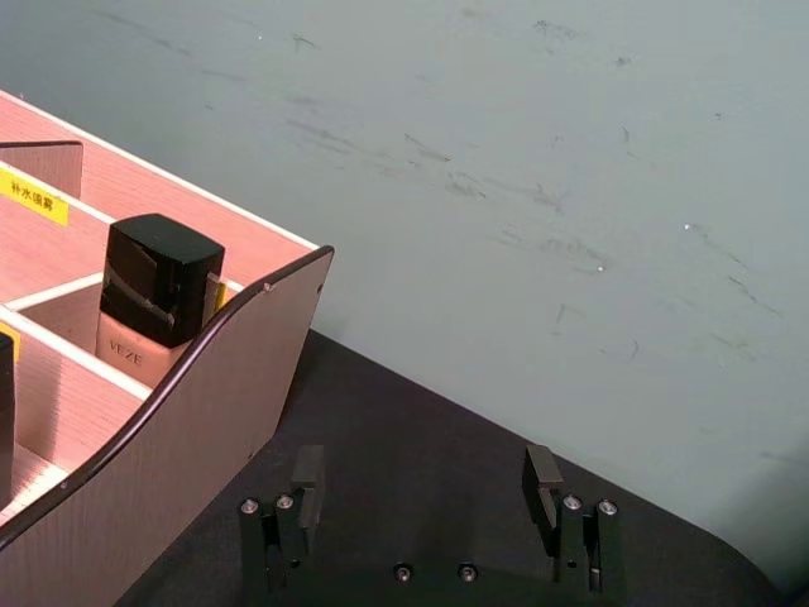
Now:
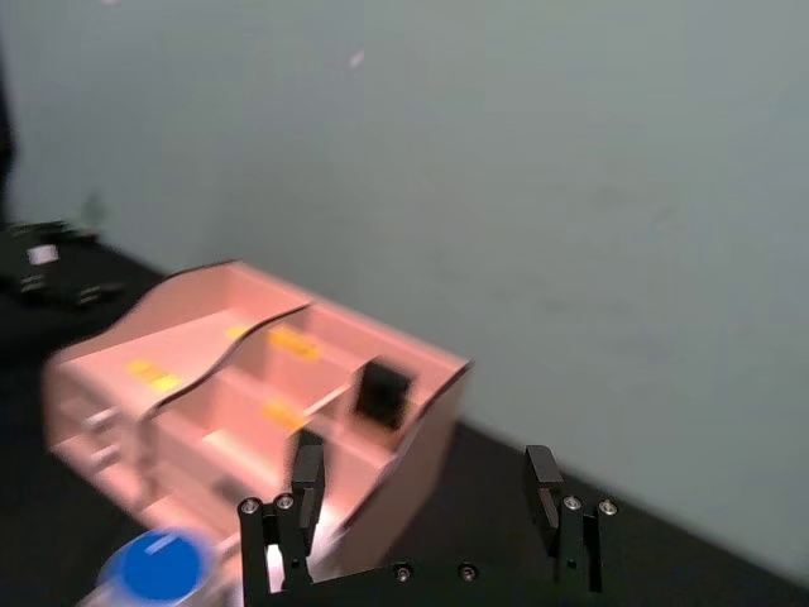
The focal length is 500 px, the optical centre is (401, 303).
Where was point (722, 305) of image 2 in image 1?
[679, 196]
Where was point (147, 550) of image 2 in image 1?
out of view
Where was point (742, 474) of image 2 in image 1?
[666, 412]
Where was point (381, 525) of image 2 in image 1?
[150, 502]
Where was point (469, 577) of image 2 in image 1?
on the gripper
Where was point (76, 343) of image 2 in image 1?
out of view
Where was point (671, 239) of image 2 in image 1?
[629, 98]
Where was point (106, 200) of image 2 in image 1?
out of view
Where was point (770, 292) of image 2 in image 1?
[741, 181]
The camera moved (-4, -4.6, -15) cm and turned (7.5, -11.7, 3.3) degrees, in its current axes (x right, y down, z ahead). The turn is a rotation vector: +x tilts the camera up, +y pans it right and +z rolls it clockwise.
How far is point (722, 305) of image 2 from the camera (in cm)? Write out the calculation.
Same point in image 1: (679, 196)
Lens distortion: small
Corrected for the turn = (679, 196) rotated by (-7.5, 11.7, -3.3) degrees = (817, 231)
Shift in x = 817 - 722 = 95 px
Pixels from centre = 817 - 401 = 416 px
Depth = (focal length * move right - pixels from centre * move ahead) / shift = (500 * (-4) - 416 * (-15)) / 95 = (-2000 - (-6240)) / 95 = 4240 / 95 = 44.6 cm
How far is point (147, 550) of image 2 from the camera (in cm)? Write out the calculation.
Same point in image 1: out of view, so can't triangulate
Estimated depth: about 29.3 cm
